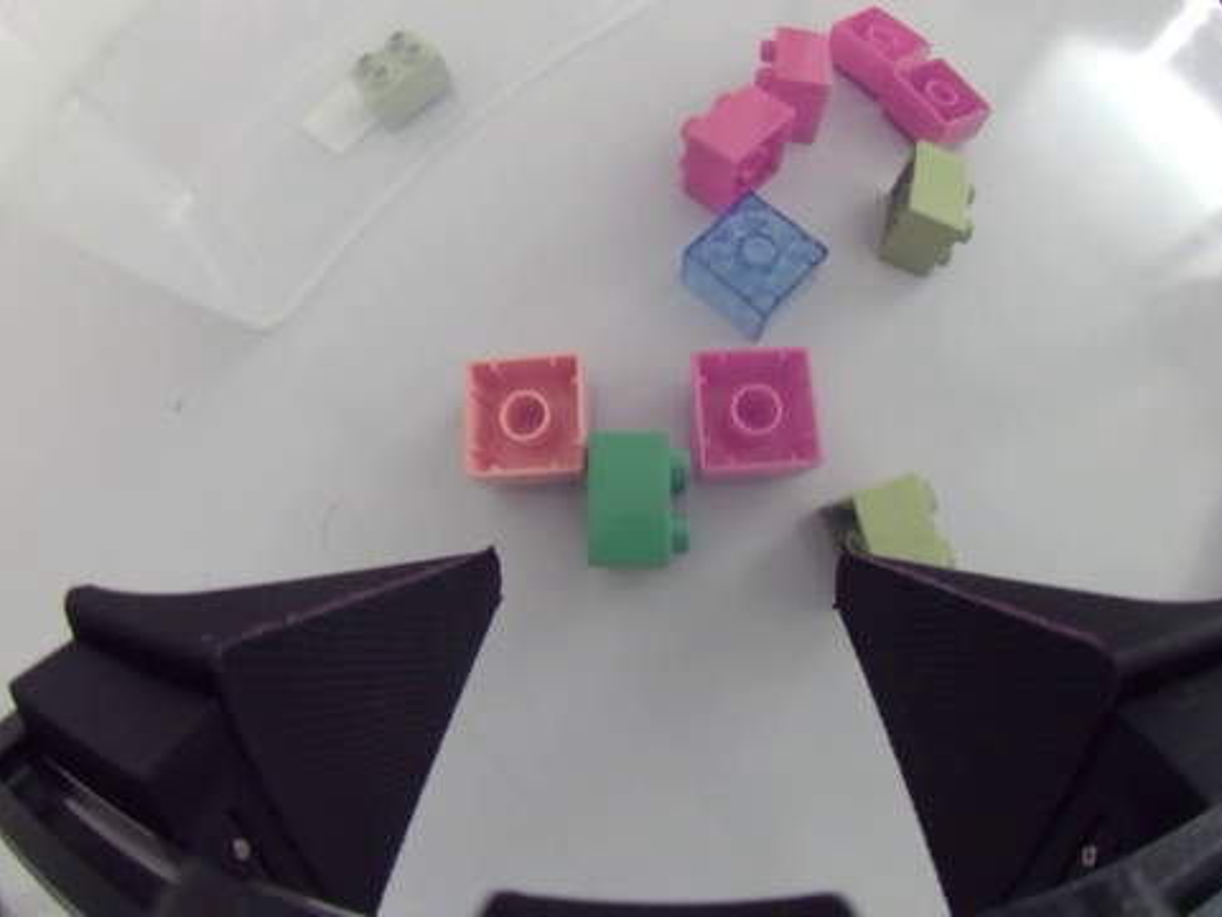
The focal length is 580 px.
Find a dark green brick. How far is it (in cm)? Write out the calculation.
Pixel: (635, 500)
Edges: (635, 431), (635, 566)
Apparent span = 566 - 431 = 135 px
Physical span ≈ 3.1 cm
Depth = focal length × physical span / apparent span = 580 × 3.1 / 135 = 13.3 cm
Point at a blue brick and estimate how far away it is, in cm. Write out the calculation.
Pixel: (752, 263)
Edges: (709, 228), (788, 296)
Apparent span = √((788 - 709)² + (296 - 228)²) = 104 px
Physical span ≈ 3.0 cm
Depth = focal length × physical span / apparent span = 580 × 3.0 / 104 = 16.7 cm
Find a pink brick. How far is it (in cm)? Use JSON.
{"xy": [757, 411], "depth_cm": 15.1}
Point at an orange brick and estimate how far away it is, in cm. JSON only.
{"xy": [523, 416], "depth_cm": 15.1}
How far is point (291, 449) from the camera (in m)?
0.16
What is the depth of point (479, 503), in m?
0.16
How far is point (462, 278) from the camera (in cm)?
17.8
